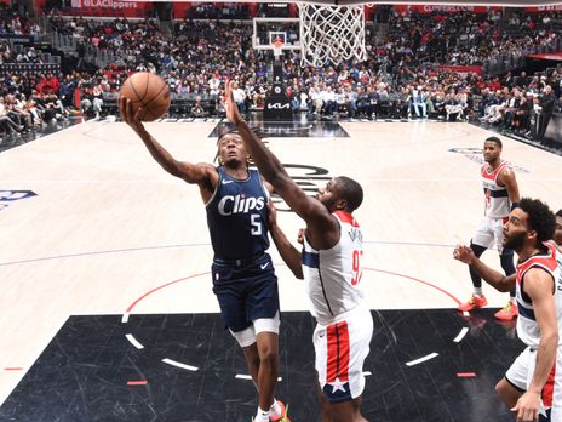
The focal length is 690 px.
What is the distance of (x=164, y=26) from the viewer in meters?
37.7

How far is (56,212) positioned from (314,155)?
678cm

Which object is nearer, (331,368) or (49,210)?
(331,368)

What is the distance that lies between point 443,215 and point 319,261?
750 centimetres

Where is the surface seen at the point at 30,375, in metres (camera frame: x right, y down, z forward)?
(-1.88, 1.24, 5.33)

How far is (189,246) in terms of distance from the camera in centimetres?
892

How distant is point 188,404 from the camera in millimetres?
4795

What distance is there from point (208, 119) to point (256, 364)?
2176 centimetres

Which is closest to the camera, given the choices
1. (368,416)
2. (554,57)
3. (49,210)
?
(368,416)

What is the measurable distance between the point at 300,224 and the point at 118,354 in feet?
15.6

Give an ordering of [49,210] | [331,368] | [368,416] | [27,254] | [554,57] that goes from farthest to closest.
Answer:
[554,57]
[49,210]
[27,254]
[368,416]
[331,368]

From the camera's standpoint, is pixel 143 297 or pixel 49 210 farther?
pixel 49 210

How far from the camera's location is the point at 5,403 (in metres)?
4.91

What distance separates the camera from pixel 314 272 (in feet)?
11.1

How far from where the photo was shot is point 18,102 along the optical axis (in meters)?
21.4

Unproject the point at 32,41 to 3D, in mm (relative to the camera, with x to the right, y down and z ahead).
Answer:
(-10763, -7304, 31534)

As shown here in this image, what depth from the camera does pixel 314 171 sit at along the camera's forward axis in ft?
45.0

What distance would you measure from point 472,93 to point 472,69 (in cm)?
593

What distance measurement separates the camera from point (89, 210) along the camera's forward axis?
11.0 meters

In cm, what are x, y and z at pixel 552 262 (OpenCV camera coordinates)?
(125, 24, 311)

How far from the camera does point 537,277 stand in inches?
120

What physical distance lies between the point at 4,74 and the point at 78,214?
1768 cm
